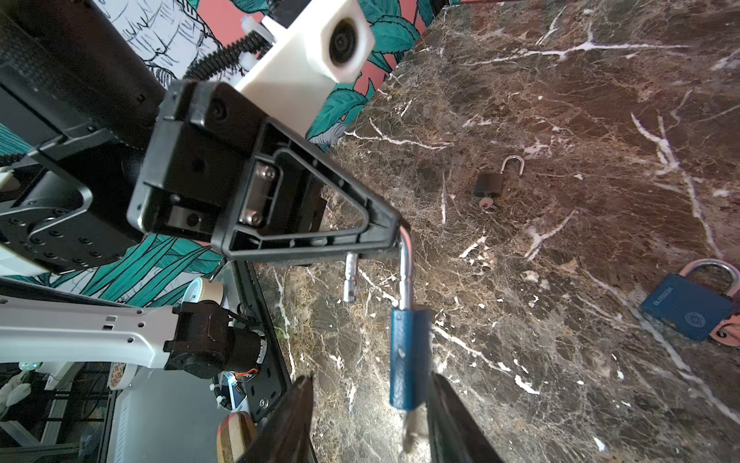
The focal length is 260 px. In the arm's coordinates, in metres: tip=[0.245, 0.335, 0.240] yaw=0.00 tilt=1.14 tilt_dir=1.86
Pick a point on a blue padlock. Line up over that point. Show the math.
Blue padlock: pixel (411, 361)
Going straight down, the gripper lands at: (487, 411)
Offset right in the picture ≈ 0.015 m (measured parallel to the ground, though from here the point appears left of the landing spot)
Offset up in the picture ≈ 0.009 m
Picture right, in the arm's axes = (cos(yaw), sin(yaw)) = (cos(0.00), sin(0.00)) = (1.000, 0.000)
Picture up, in the arm's axes = (-sin(yaw), cos(yaw)) = (0.000, 1.000)
Move = offset right × picture right + offset up × picture up = 0.015 × (1.000, 0.000) + 0.009 × (0.000, 1.000) = (0.015, 0.009) m
Target = tip + move = (0.245, 0.335) + (0.015, 0.009) = (0.260, 0.344) m
Length of the move = √(0.015² + 0.009²) = 0.017 m
Lined up already (within 0.02 m)? 0.017 < 0.02, so yes
